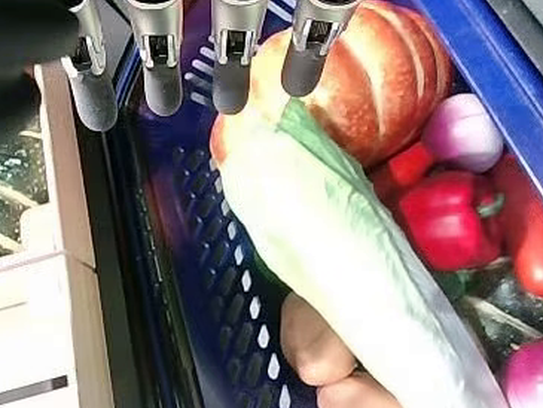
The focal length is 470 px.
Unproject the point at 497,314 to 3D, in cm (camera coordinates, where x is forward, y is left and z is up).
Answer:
(45.1, -19.5, -9.8)

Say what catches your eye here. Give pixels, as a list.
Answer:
- red pepper [451, 216]

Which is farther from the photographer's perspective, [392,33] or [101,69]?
[392,33]

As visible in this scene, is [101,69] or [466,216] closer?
[101,69]

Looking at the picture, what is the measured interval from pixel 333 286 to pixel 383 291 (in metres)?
0.039

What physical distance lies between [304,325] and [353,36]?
0.918ft

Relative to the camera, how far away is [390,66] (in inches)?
17.80

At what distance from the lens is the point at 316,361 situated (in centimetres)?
47.6

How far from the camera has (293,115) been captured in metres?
0.377

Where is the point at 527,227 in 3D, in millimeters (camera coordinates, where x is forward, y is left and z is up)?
(444, -214, -21)

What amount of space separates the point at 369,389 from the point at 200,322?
0.562ft

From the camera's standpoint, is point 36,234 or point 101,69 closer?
point 101,69

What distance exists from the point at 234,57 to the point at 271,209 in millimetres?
229

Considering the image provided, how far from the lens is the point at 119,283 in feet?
1.235

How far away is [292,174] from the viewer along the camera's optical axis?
37.9 cm

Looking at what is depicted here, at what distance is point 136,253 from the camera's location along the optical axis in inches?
15.94

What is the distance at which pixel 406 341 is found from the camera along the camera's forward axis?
1.347 ft

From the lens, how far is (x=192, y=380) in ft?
1.289
